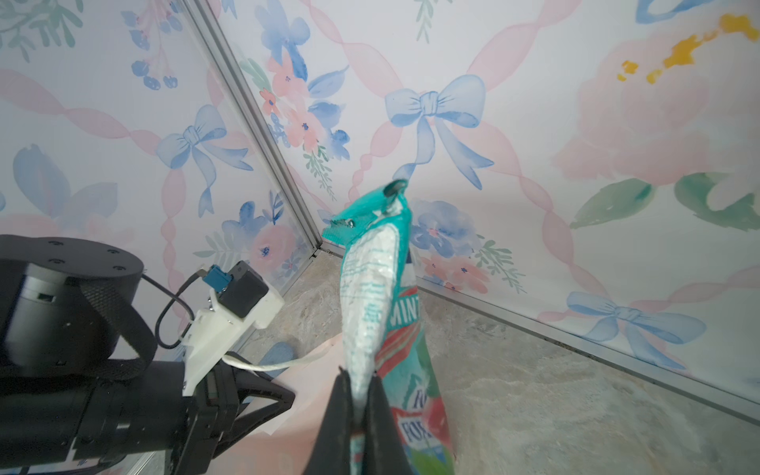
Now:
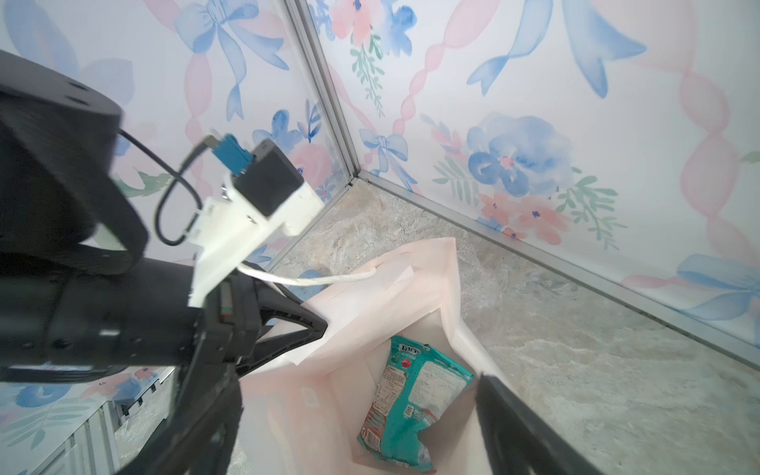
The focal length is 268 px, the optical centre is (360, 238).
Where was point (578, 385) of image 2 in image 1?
[516, 415]
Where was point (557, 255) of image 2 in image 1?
[488, 302]
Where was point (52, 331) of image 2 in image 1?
moved
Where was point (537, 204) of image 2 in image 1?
[463, 262]
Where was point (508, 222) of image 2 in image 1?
[447, 278]
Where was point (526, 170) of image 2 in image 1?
[448, 237]
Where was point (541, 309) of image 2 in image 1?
[480, 351]
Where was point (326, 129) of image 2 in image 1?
[288, 211]
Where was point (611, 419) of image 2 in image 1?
[544, 441]
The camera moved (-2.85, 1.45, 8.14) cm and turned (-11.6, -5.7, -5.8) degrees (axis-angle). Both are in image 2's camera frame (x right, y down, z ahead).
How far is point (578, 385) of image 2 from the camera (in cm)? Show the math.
In image 1: (516, 415)
Lens distortion: small, but non-square pixels can throw off triangulation
Estimated depth ≈ 35.3 cm
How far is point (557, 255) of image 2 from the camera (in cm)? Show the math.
In image 1: (488, 302)
Lens distortion: small
Without the rotation = (488, 302) rotated by (11.6, 5.7, 5.8) degrees = (513, 263)
Parallax in x = 513 − 557 = -44 px
Pixels from centre = 513 − 360 = 153 px
Depth = (focal length × move right − pixels from centre × move ahead) ÷ parallax = (268 × (-2.85) − 153 × 8.14) ÷ (-44) = (-763.8 − 1245.42) ÷ (-44) = -2009.22 ÷ (-44) = 45.7 cm
